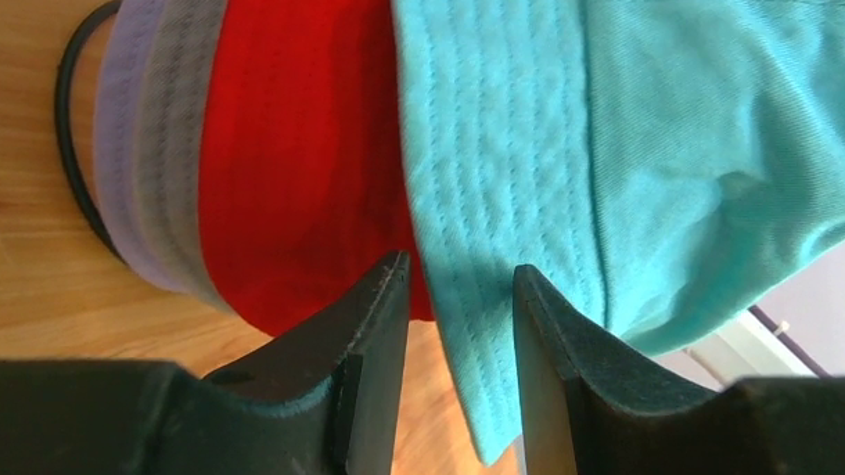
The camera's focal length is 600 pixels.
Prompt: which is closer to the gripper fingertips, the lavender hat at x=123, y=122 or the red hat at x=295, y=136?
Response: the red hat

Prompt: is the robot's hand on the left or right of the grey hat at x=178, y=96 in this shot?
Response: right

